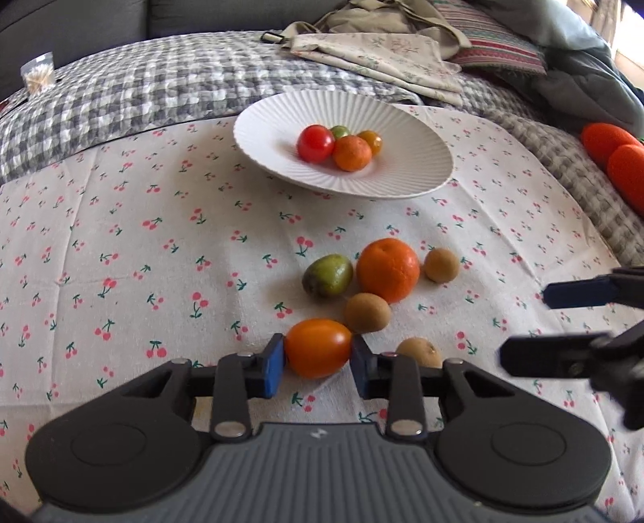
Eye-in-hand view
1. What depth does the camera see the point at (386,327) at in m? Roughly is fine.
0.19
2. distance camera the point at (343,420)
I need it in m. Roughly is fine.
0.15
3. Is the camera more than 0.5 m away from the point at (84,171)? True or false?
False.
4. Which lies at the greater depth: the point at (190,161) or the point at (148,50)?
point at (148,50)
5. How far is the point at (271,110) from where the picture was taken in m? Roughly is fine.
0.29
